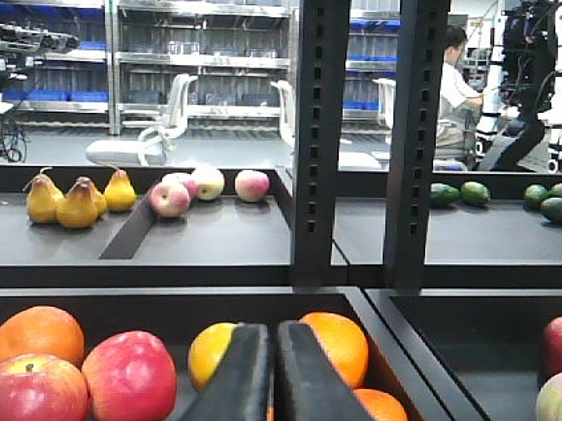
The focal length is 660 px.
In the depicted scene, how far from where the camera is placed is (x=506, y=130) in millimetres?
2430

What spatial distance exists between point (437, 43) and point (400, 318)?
1.066 feet

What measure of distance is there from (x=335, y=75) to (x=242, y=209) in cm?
88.8

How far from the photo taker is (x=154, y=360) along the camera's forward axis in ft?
2.06

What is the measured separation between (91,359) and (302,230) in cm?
31.2

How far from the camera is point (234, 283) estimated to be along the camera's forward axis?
0.99m

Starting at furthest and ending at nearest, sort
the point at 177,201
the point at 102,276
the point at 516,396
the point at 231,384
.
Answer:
the point at 177,201 > the point at 102,276 > the point at 516,396 > the point at 231,384

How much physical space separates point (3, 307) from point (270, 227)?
696 millimetres

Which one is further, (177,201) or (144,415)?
(177,201)

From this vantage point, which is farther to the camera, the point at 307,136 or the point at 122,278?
the point at 122,278

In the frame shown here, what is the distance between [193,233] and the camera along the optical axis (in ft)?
4.54

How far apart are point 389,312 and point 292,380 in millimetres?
733

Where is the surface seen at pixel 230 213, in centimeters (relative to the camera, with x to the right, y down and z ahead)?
(-11.9, 0.8, 156.6)

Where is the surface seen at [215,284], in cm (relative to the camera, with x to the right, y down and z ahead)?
(-9.6, 11.2, 98.3)

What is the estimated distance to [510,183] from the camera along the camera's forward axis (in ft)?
5.96

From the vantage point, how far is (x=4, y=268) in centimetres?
94.0

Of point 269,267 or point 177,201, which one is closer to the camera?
point 269,267

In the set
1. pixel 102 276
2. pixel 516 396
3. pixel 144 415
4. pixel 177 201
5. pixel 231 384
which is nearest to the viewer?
pixel 231 384

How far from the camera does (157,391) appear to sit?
61.9 cm

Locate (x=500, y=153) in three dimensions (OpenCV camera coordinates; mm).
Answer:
(788, -204, 2382)

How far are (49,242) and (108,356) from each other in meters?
0.70

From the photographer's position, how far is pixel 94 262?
38.03 inches

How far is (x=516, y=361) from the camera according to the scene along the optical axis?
850 millimetres
